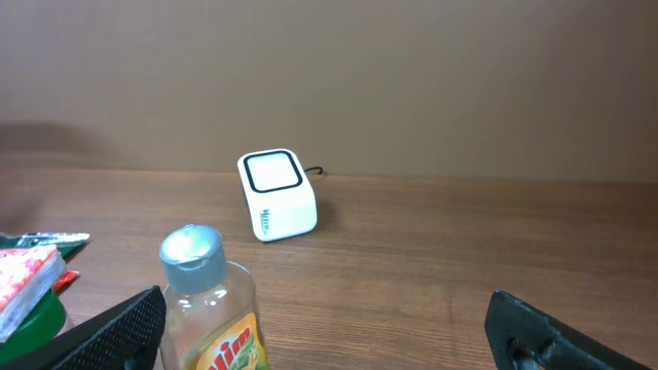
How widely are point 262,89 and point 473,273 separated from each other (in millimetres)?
443

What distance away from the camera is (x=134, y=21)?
57.3 cm

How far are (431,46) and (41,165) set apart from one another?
0.860m

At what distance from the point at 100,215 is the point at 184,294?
46.6 centimetres

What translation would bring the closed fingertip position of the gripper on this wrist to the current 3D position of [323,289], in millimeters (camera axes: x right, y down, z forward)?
(-2, 81, 272)

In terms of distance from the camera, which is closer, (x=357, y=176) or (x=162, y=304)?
(x=162, y=304)

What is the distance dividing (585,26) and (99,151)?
2.960ft

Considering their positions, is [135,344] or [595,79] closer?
[135,344]

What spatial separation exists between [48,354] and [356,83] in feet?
1.802

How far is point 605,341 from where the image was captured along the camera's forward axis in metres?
0.295

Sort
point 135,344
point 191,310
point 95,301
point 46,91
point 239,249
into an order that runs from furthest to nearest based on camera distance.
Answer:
point 46,91, point 239,249, point 95,301, point 191,310, point 135,344

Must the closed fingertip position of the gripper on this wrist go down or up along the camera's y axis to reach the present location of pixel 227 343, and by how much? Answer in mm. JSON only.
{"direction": "down", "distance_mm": 55}

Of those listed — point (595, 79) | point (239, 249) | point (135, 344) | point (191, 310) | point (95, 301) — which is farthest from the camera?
point (595, 79)

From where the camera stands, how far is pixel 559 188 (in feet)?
1.828

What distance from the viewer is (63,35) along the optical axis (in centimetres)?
60.4

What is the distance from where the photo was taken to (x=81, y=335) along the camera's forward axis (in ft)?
0.216

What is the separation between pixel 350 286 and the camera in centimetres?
37.0

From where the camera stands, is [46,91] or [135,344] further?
[46,91]

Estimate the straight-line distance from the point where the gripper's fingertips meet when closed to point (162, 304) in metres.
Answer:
0.046

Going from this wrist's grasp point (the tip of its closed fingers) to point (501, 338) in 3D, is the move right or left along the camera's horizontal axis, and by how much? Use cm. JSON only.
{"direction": "right", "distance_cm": 4.7}

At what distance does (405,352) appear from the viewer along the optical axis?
29.3 cm

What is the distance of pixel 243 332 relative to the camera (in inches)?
7.64

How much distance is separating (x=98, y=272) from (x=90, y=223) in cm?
14.4

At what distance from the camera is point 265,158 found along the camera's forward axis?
501 mm

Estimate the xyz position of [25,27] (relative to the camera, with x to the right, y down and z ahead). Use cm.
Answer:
(-55.2, -28.9, 60.9)

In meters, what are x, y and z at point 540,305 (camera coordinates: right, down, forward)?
(0.218, 0.123, 0.335)

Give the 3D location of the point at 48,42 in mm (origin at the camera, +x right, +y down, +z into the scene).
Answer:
(-515, -264, 614)
